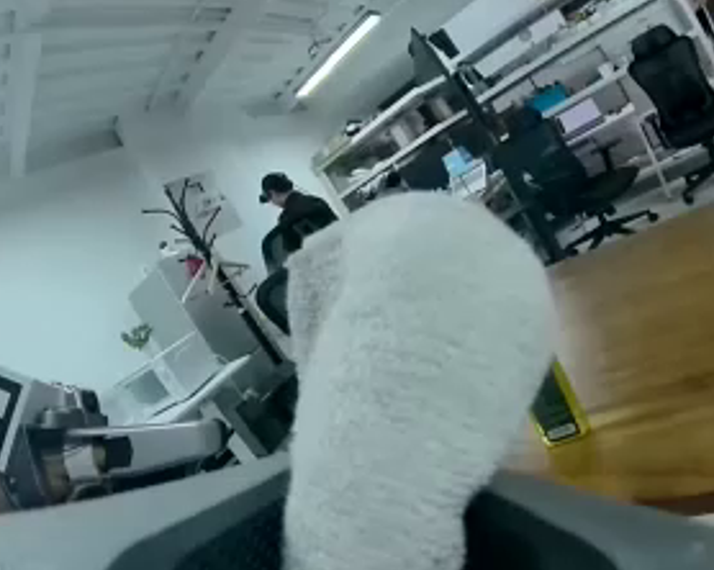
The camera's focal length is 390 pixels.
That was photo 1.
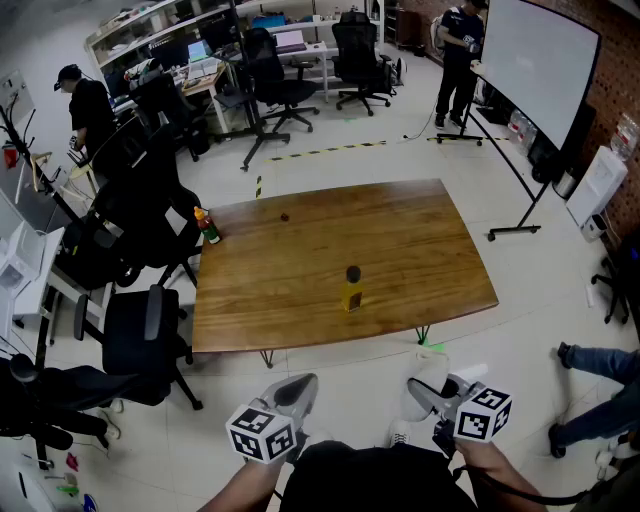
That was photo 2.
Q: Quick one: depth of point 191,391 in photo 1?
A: That's 1.81 m.
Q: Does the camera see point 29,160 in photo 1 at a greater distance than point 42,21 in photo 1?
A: Yes
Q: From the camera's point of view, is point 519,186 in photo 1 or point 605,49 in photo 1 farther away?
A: The more distant is point 605,49 in photo 1.
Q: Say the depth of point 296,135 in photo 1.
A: It's 4.36 m away.
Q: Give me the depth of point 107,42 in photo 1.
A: It's 2.06 m away.
